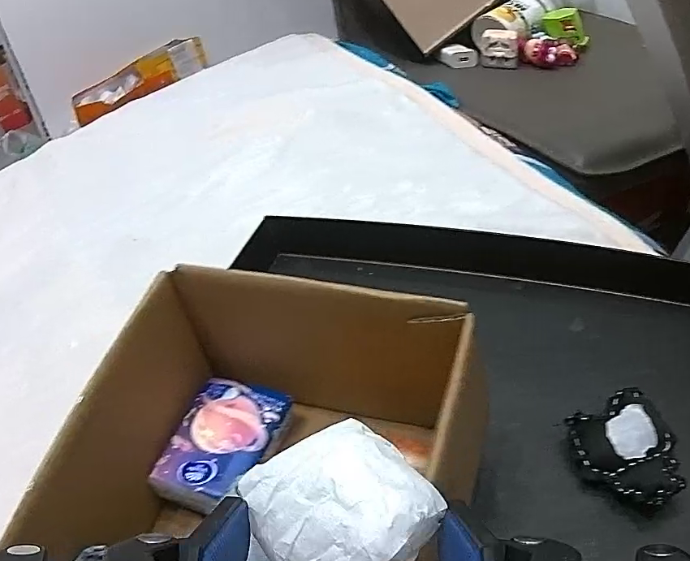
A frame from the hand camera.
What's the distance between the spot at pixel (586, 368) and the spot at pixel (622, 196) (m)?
About 0.339 metres.
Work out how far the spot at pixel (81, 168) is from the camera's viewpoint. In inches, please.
About 24.7 inches.
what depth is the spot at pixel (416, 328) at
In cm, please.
About 26.4 centimetres.
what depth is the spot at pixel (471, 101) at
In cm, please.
About 65.0 centimetres.
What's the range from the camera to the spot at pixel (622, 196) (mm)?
About 596 millimetres.
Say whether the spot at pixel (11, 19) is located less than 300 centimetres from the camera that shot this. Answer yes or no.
Yes.
